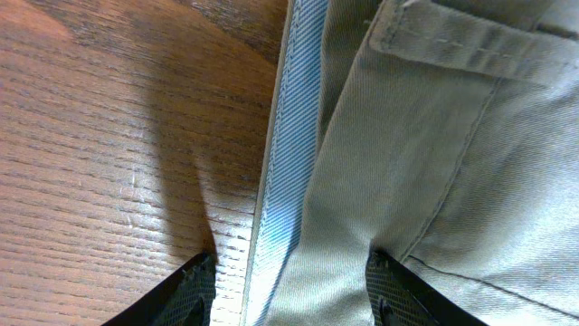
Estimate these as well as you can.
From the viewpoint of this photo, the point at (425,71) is 79 millimeters away.
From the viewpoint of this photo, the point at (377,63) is 77 millimeters away.
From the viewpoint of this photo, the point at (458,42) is 76 millimeters away.
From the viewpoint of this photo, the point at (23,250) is 88 millimeters away.
